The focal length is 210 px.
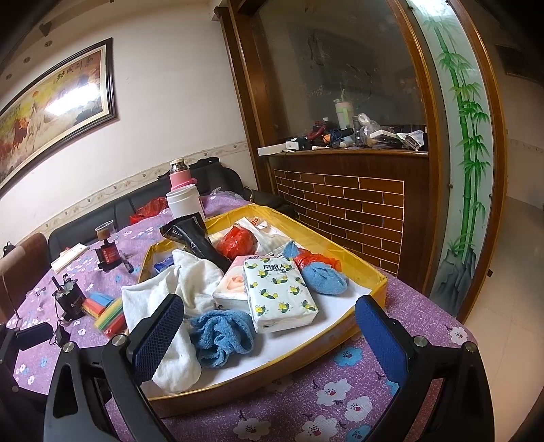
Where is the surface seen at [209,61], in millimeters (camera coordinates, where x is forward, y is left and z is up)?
(1473, 582, 1709)

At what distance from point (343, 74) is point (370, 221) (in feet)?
2.459

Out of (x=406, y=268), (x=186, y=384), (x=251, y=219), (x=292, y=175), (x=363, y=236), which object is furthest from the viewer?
(x=292, y=175)

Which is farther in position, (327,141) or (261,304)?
(327,141)

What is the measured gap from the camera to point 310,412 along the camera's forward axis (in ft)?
0.344

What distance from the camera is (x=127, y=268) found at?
37.1 cm

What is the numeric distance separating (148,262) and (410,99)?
99.3 centimetres

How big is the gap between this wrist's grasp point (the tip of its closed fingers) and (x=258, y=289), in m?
0.050

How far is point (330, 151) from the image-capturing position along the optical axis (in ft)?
2.792

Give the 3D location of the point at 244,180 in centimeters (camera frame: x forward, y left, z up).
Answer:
(196.3, 23.2, 52.3)

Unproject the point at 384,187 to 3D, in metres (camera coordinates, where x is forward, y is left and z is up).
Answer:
(0.714, -0.451, 0.185)

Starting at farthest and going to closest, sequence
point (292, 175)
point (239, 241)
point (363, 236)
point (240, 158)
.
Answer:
point (240, 158) > point (292, 175) > point (363, 236) > point (239, 241)

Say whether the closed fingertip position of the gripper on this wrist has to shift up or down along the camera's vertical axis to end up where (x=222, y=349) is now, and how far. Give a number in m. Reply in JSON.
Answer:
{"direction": "down", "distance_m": 0.055}

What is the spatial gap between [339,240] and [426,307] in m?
0.924

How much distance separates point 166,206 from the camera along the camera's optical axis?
4.378 ft

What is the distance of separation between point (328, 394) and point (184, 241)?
26.2 cm

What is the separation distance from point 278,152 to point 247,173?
0.710 metres

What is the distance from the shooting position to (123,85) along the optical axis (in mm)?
1166

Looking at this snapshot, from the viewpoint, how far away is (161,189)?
58.66 inches

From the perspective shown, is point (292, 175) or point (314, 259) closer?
point (314, 259)

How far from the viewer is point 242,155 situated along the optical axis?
1.913 m

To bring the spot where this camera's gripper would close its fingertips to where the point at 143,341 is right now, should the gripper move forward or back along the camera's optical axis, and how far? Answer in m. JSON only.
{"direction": "back", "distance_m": 0.065}

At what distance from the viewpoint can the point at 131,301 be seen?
0.153 m

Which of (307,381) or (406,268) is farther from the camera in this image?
(406,268)

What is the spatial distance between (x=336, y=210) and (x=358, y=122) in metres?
0.451

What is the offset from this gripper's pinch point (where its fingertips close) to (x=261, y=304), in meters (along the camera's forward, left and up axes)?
(0.035, 0.007, -0.020)

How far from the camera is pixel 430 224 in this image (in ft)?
1.967
